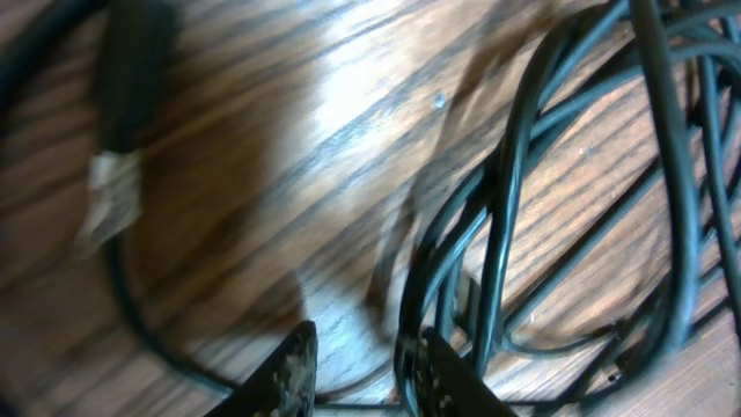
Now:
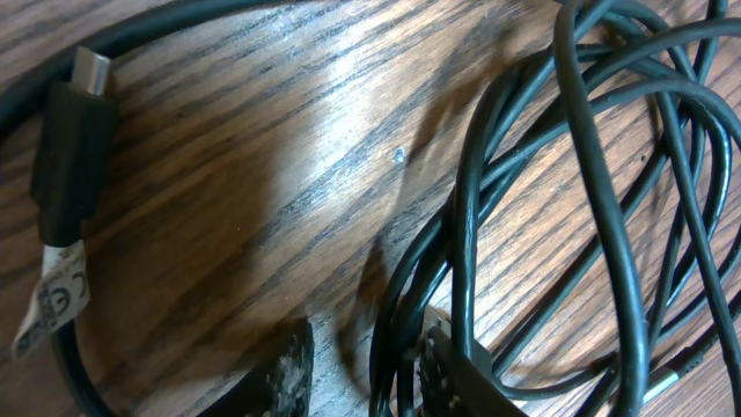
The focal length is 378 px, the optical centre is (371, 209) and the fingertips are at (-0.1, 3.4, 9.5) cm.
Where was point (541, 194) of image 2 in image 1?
[570, 155]
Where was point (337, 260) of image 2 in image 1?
[368, 202]
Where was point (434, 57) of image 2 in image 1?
[484, 0]
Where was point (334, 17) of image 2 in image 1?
out of view
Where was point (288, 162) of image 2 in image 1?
[331, 97]
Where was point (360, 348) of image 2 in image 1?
[386, 290]
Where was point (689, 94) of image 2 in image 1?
[736, 60]
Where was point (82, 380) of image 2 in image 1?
[124, 293]
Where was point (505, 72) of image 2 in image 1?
[561, 22]
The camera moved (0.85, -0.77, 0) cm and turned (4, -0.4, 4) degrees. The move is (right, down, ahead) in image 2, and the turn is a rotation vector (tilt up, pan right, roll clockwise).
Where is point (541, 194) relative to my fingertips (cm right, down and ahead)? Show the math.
Match in image 1: (570, 155)
Lens distortion: small
Corrected for the turn = (570, 155) rotated by (-4, 0.4, -4) degrees = (568, 168)
Disparity in x = 568 - 541 = 27 px
Pixels from centre = 568 - 371 = 197 px
Depth = (focal length * move right - pixels from centre * move ahead) / disparity = (378 * 0.85 - 197 * 0) / 27 = (321.3 - 0) / 27 = 321.3 / 27 = 11.9 cm
Right of the camera = (x - centre x) * depth / focal length = (541 - 371) * 11.9 / 378 = 5.4 cm
Down from the camera = (y - centre y) * depth / focal length = (194 - 209) * 11.9 / 378 = -0.5 cm
From the fingertips = (right, down, depth) - fingertips = (5.4, -0.5, 11.9) - (-0.1, 3.4, 9.5) = (5.5, -3.9, 2.4) cm
Between the fingers? no
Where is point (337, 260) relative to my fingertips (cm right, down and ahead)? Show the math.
Match in image 1: (368, 202)
Lens distortion: small
Corrected for the turn = (368, 202) rotated by (-4, 0.4, -4) degrees = (371, 229)
Disparity in x = 371 - 337 = 34 px
Pixels from centre = 371 - 371 = 0 px
Depth = (focal length * move right - pixels from centre * move ahead) / disparity = (378 * 0.85 - 0 * 0) / 34 = (321.3 - 0) / 34 = 321.3 / 34 = 9.5 cm
Right of the camera = (x - centre x) * depth / focal length = (337 - 371) * 9.5 / 378 = -0.9 cm
Down from the camera = (y - centre y) * depth / focal length = (260 - 209) * 9.5 / 378 = 1.3 cm
From the fingertips = (right, down, depth) - fingertips = (-0.9, 1.3, 9.5) - (-0.1, 3.4, 9.5) = (-0.8, -2.1, 0.0) cm
Between the fingers? no
